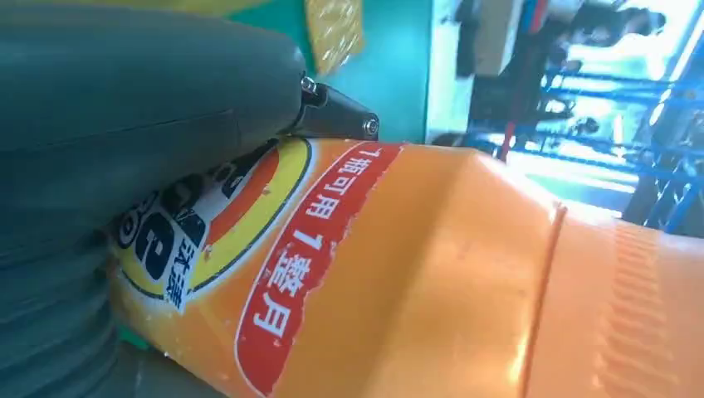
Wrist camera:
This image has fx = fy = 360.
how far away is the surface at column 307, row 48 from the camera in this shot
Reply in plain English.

It's 40.7 cm away.

